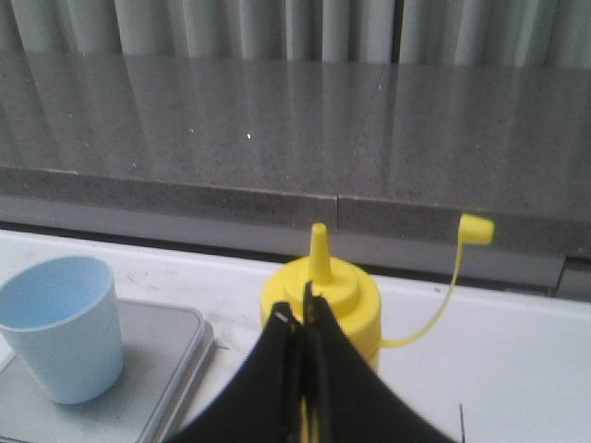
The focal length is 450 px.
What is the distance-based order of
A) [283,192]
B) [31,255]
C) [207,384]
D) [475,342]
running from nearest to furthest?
1. [207,384]
2. [475,342]
3. [283,192]
4. [31,255]

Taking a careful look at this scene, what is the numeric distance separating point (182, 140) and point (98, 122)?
0.534ft

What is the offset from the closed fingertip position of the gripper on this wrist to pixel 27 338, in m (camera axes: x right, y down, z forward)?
(-0.158, 0.043, 0.152)

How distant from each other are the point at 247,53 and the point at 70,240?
635mm

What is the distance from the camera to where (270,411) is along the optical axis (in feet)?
0.23

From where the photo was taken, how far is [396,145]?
58.1 cm

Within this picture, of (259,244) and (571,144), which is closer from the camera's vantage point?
(259,244)

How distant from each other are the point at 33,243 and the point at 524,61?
0.92m

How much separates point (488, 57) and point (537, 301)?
0.65 m

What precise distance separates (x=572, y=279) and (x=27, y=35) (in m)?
1.29

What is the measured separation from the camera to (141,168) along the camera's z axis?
0.53 metres

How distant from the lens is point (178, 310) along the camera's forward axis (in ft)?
1.32

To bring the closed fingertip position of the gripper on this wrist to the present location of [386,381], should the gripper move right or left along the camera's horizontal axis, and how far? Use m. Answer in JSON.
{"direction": "right", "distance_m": 0.075}

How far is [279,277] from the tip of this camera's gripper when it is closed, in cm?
12.1

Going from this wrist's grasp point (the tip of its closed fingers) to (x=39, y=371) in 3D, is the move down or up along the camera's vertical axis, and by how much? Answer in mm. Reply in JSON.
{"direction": "down", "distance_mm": 70}

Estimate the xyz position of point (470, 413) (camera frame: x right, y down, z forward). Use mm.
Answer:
(138, 157, 356)

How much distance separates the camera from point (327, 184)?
488mm

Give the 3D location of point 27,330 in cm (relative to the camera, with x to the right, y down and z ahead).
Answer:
(-15.3, 6.9, 26.5)

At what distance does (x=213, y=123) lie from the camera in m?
0.67

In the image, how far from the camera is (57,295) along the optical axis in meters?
0.33

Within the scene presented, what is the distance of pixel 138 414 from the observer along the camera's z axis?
12.51 inches

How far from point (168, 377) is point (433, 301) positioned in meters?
0.27

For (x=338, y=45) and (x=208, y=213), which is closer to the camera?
(x=208, y=213)

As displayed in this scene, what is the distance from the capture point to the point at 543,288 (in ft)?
1.56

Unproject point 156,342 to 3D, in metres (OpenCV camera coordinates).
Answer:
(-0.110, 0.107, 0.371)

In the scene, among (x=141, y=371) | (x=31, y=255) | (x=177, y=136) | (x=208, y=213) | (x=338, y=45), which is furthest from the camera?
(x=338, y=45)

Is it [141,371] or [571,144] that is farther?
[571,144]
